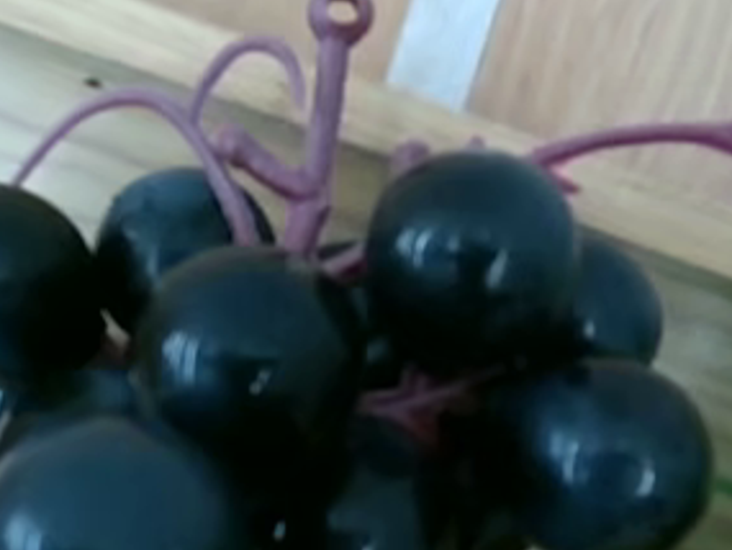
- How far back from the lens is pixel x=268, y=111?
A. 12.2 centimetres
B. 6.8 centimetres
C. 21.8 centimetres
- A.
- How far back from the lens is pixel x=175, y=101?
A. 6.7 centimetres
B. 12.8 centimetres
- B.
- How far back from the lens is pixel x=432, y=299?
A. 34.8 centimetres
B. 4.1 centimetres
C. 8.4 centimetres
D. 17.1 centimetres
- C.
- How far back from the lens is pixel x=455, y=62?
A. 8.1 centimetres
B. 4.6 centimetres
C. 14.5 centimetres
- C.
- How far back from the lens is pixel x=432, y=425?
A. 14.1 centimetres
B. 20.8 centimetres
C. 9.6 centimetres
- C.
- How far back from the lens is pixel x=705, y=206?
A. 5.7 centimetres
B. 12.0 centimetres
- B.
